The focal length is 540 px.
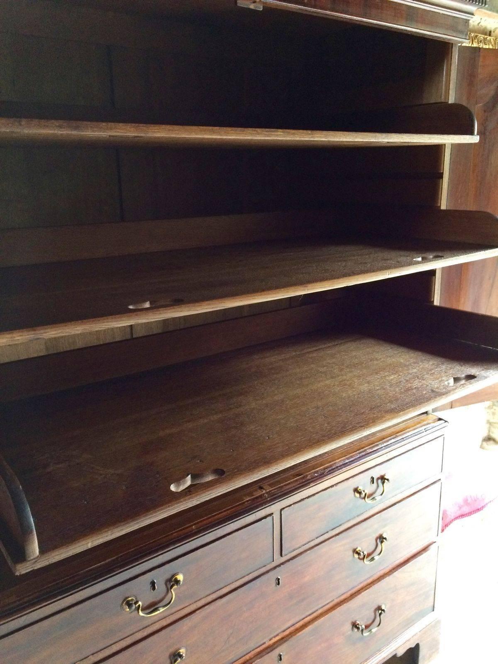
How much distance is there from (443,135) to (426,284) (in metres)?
0.44

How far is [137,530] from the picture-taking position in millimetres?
1010

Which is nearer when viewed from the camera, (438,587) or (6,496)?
(6,496)

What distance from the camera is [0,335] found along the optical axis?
75cm

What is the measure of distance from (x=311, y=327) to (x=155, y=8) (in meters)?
0.95

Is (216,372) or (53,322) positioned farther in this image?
(216,372)

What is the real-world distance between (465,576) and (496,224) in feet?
4.53

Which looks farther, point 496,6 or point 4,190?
point 496,6

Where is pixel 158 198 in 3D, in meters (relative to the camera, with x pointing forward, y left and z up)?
(1.38, 0.23, 0.34)

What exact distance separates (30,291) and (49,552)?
462mm

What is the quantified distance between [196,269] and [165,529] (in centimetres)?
52

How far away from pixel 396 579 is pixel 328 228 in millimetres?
1026

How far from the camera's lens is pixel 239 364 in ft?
4.69

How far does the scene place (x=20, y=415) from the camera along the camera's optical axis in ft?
3.82

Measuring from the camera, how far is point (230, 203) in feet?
4.95

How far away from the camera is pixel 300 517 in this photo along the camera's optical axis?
3.90ft

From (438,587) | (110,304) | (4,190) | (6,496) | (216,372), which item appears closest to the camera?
(6,496)

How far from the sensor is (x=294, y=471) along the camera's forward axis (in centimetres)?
120

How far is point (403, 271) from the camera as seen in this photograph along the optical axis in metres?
1.17

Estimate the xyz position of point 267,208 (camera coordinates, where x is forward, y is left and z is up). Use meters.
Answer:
(1.58, -0.06, 0.36)

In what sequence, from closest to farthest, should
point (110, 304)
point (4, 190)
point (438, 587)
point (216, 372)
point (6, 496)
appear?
1. point (6, 496)
2. point (110, 304)
3. point (4, 190)
4. point (216, 372)
5. point (438, 587)

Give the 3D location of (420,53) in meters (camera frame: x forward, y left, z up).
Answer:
(1.37, -0.43, 0.70)

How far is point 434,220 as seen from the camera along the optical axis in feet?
4.87
